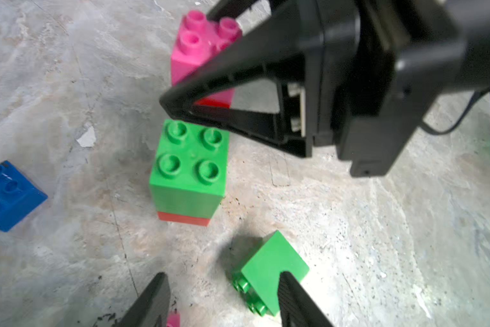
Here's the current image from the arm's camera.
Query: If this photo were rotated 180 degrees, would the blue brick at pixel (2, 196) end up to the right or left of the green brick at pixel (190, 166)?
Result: Right
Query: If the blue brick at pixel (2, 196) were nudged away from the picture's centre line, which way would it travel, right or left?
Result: Left
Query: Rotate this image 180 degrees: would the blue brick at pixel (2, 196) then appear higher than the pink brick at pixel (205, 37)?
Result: Yes
